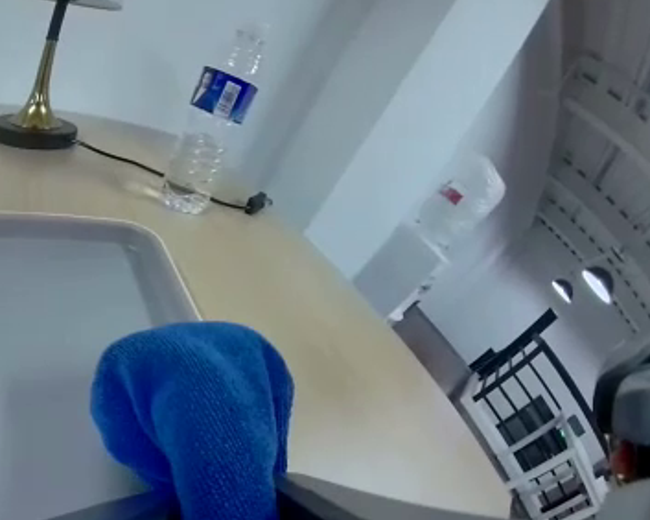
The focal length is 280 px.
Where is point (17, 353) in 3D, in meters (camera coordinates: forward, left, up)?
(0.067, 0.131, -0.032)

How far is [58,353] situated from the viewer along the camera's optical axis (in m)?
0.082

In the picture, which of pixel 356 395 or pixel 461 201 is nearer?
pixel 356 395

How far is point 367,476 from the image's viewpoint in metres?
0.162

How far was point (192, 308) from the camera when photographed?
14.2cm

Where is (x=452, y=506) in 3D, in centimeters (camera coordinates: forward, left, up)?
(19.3, -13.5, -20.3)

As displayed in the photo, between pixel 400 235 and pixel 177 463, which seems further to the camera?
pixel 400 235

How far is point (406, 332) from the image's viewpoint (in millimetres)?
3219

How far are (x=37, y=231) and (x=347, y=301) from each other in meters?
0.349

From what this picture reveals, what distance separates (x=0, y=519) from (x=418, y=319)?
4244 mm

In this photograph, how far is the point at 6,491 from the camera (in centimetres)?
2.8

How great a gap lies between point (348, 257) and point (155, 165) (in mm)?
986

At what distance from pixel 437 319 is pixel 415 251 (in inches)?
120.44

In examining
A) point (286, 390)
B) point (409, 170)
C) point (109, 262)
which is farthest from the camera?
point (409, 170)

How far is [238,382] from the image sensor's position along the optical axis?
89 mm

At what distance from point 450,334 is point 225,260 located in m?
4.356

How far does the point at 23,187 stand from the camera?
175 mm

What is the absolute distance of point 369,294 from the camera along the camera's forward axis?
152.8 centimetres

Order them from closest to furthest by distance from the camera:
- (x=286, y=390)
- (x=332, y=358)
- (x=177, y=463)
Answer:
(x=177, y=463) → (x=286, y=390) → (x=332, y=358)

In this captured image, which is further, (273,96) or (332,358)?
(273,96)

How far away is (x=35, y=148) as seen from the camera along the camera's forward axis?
24.5 cm

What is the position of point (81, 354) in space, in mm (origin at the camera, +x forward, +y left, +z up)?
(90, 111, -39)

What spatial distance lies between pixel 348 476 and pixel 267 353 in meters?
0.116
